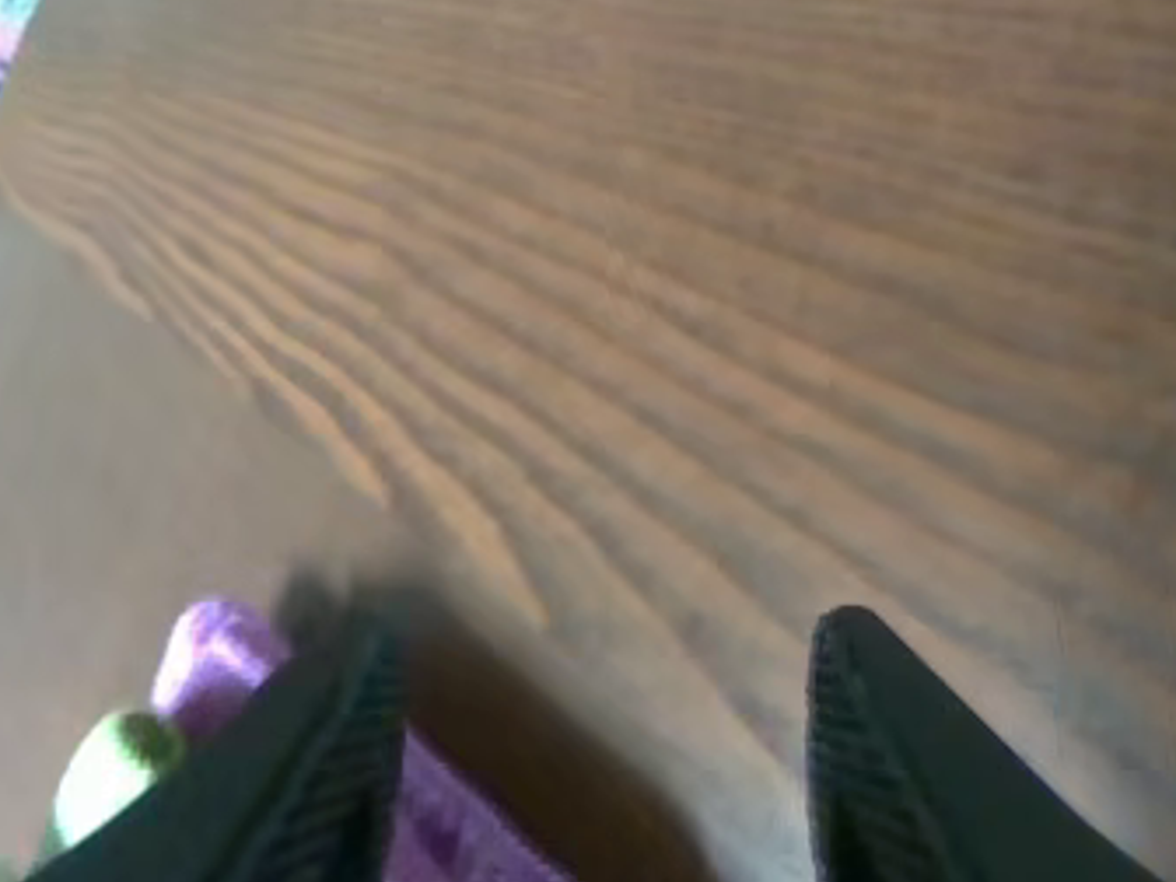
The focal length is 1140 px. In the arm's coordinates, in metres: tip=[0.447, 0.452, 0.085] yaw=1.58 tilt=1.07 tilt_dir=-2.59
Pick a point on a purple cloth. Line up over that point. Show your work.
Purple cloth: at (460, 859)
Spot straight below the gripper: (1054, 727)
Gap right in the picture ≈ -0.110 m
Gap up in the picture ≈ -0.020 m
Picture right, in the arm's axes = (cos(yaw), sin(yaw)) = (cos(1.58), sin(1.58)) = (-0.009, 1.000)
Picture up, in the arm's axes = (-sin(yaw), cos(yaw)) = (-1.000, -0.009)
Move = gap right × picture right + gap up × picture up = -0.110 × (-0.009, 1.000) + (-0.020) × (-1.000, -0.009) = (0.021, -0.110) m
Goal = tip + move = (0.447, 0.452) + (0.021, -0.110) = (0.468, 0.342) m
Length of the move = √(0.021² + (-0.110)²) = 0.112 m
Lined up already (within 0.02 m)? 0.112 ≥ 0.02, so no
